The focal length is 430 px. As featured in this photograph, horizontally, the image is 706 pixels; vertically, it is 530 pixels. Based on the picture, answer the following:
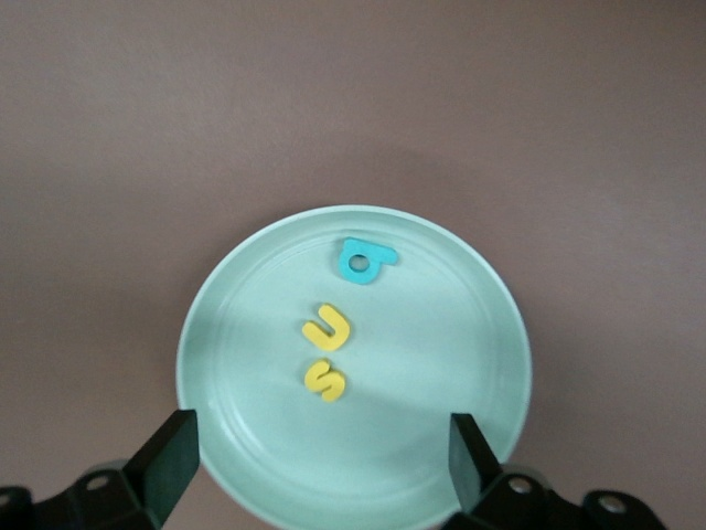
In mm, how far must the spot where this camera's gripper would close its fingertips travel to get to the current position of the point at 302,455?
120

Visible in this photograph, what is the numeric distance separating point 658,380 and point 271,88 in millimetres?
293

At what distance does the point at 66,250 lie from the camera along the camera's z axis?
258 mm

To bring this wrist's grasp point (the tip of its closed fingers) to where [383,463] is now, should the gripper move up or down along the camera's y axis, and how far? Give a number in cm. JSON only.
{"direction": "down", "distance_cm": 6.3}

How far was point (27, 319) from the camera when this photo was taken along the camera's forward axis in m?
0.264

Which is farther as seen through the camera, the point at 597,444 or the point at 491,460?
the point at 597,444

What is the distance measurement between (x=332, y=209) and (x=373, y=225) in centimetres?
2.6

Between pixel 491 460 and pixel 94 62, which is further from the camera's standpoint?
pixel 94 62

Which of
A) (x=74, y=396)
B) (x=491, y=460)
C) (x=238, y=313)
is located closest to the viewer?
(x=491, y=460)

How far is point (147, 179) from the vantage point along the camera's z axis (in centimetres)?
25.2

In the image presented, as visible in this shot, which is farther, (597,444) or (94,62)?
(597,444)

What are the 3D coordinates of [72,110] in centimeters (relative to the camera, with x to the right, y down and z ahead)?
(-16.6, -9.1, 24.7)

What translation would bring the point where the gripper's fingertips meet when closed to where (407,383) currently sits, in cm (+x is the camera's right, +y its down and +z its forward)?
(4.2, 1.1, 9.6)

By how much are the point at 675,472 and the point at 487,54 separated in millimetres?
284

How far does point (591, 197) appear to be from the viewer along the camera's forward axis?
249 mm

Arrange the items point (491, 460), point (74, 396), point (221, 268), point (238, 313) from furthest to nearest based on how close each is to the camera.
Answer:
point (74, 396), point (238, 313), point (221, 268), point (491, 460)

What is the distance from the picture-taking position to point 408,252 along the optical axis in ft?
0.803

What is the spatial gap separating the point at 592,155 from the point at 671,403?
16.3cm

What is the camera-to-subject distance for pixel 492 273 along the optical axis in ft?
0.752

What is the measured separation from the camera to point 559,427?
0.878 ft

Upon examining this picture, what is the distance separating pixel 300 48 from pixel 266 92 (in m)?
0.031

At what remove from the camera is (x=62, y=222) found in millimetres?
256

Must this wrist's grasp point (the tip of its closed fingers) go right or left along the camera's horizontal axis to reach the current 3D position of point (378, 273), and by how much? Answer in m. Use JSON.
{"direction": "right", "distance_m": 0.024}

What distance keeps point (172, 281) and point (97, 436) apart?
0.381 feet

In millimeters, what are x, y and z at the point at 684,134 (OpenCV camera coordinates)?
(190, -76, 244)

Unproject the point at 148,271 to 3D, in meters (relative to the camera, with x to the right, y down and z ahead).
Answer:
(-0.126, 0.003, 0.259)

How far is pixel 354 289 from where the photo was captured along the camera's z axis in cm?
25.3
